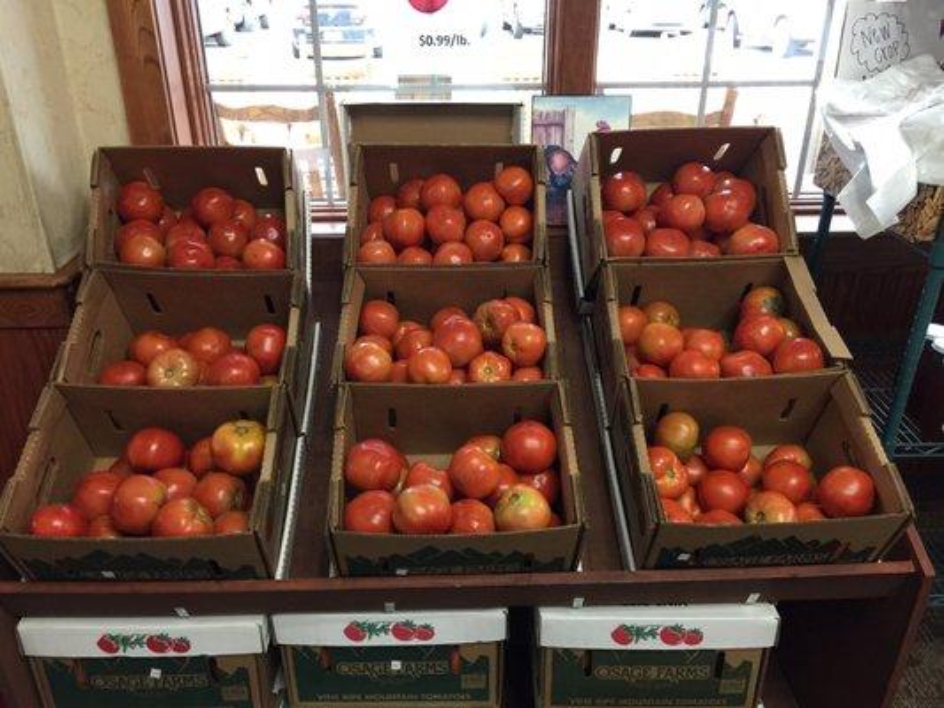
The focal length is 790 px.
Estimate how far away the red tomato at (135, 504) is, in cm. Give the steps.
Edge pixels: (138, 474), (138, 535)
Actual span ≈ 11.0 cm
Apparent span = 535 − 474 = 61 px
Distance = focal length × actual span / apparent span = 790 × 11.0 / 61 = 142.5 cm
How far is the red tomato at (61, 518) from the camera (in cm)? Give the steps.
Edge pixels: (30, 522), (87, 523)
Actual span ≈ 10.1 cm
Apparent span = √((87 − 30)² + (523 − 522)²) = 57 px
Distance = focal length × actual span / apparent span = 790 × 10.1 / 57 = 140.0 cm
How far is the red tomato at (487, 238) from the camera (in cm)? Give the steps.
Edge pixels: (484, 219), (484, 262)
Actual span ≈ 10.0 cm
Apparent span = 262 − 219 = 43 px
Distance = focal length × actual span / apparent span = 790 × 10.0 / 43 = 183.7 cm
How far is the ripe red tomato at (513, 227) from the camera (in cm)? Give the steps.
Edge pixels: (515, 205), (515, 243)
Actual span ≈ 9.0 cm
Apparent span = 243 − 205 = 38 px
Distance = focal length × actual span / apparent span = 790 × 9.0 / 38 = 187.1 cm
